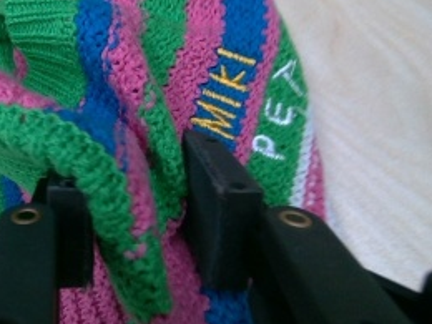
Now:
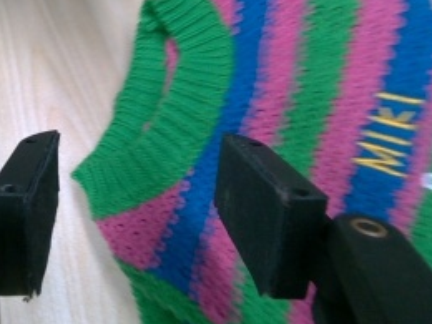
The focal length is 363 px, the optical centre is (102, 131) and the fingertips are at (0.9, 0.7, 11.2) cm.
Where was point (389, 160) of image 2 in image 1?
[223, 121]
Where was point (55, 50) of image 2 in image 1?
out of view
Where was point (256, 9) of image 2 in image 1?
[92, 1]
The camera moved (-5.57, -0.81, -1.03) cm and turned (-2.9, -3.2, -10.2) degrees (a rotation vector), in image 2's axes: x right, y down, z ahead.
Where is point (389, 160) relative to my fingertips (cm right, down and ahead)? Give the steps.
Match in image 1: (223, 121)
Lens distortion: small
Corrected for the turn = (223, 121) rotated by (2.9, 3.2, 10.2) degrees = (248, 126)
Parallax in x = 248 - 389 = -141 px
Pixels from centre = 248 - 102 = 146 px
Depth = (focal length × move right - pixels from centre × move ahead) / parallax = (363 × (-5.57) - 146 × (-1.03)) / (-141) = (-2021.91 - (-150.38)) / (-141) = -1871.53 / (-141) = 13.3 cm
Right of the camera ≈ 10.7 cm
Down from the camera ≈ 1.1 cm
Offset = (right, down, depth) - fingertips = (10.7, 1.1, 13.3) - (0.9, 0.7, 11.2) = (9.8, 0.4, 2.1) cm
Between the fingers? no
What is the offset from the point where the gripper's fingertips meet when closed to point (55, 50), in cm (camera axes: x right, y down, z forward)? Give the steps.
Match in image 1: out of view, so can't triangulate
Estimated depth ≈ 19.9 cm
Right of the camera = (x - centre x) × depth / focal length = (55 - 102) × 19.9 / 363 = -2.6 cm
Down from the camera = (y - centre y) × depth / focal length = (50 - 131) × 19.9 / 363 = -4.4 cm
Offset = (right, down, depth) - fingertips = (-2.6, -4.4, 19.9) - (0.9, 0.7, 11.2) = (-3.5, -5.1, 8.7) cm
Between the fingers? no
